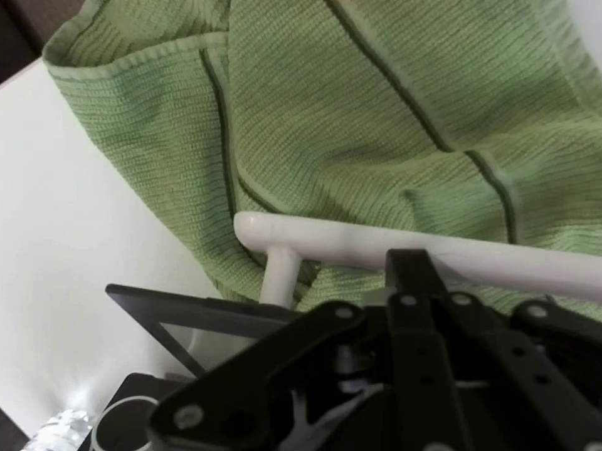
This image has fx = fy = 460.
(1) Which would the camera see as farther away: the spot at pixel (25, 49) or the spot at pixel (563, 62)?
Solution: spot at pixel (25, 49)
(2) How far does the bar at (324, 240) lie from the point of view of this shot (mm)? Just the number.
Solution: 190
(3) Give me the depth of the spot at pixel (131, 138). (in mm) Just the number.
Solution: 239
